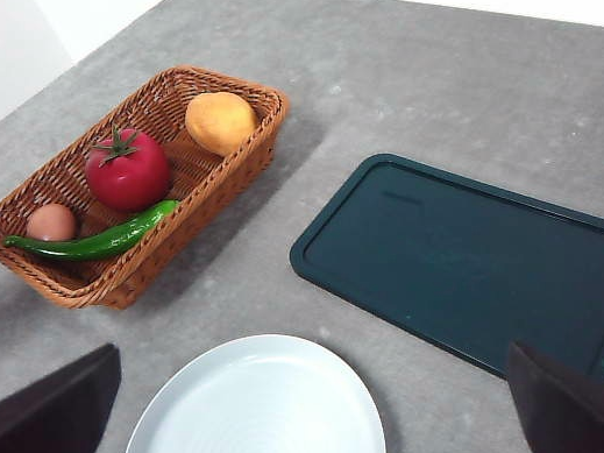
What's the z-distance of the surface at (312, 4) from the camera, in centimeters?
77.2 cm
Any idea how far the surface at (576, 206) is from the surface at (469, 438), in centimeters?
22.2 cm
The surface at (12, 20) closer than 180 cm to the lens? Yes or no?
yes
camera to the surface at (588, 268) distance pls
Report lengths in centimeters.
40.1 cm
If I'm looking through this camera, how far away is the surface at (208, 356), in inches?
16.3 in
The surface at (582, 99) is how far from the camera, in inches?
20.6 in
